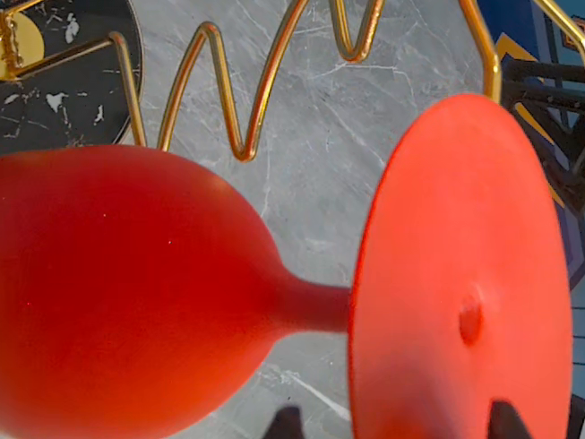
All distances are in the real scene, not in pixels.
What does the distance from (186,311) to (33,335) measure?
3.4cm

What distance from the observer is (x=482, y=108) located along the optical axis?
0.107 metres

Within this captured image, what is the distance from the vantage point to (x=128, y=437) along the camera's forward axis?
15.7 centimetres

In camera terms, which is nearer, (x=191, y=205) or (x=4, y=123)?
(x=191, y=205)

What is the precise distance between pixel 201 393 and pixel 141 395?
12mm

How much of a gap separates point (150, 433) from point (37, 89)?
243mm

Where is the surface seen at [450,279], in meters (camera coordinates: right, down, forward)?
(0.027, 0.009, 0.101)

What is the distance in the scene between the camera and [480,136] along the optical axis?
4.22 inches

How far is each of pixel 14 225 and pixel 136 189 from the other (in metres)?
0.029

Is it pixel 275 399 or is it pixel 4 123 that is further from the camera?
pixel 275 399

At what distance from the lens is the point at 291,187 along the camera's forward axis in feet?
1.656

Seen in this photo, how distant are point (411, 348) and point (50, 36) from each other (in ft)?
1.047

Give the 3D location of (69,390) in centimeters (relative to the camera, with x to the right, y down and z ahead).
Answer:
(-4.6, 3.2, 15.0)

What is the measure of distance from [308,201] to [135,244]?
374mm

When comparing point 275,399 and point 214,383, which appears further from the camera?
point 275,399

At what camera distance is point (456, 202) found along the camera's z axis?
10.1 cm

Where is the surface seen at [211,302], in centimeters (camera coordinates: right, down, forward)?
(-1.6, 1.6, 14.4)

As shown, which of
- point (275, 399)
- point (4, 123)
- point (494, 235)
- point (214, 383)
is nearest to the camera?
point (494, 235)

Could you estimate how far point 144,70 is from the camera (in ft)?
1.359

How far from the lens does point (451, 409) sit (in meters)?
0.098

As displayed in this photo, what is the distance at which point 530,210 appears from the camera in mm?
121

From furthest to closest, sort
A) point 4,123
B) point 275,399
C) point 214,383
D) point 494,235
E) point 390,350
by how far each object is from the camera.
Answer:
point 275,399 → point 4,123 → point 214,383 → point 494,235 → point 390,350

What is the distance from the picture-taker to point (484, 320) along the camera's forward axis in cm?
11.0
